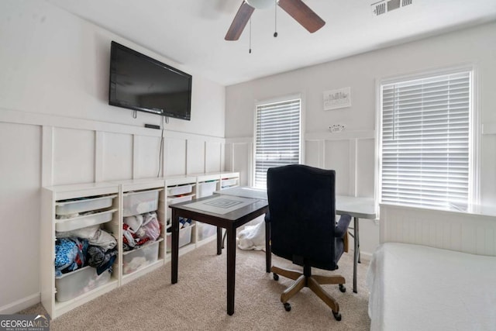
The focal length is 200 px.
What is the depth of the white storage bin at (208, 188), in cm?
284.4
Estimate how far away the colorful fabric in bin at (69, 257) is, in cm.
160.8
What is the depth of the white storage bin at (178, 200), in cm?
245.7
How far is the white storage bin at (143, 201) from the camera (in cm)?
209.0
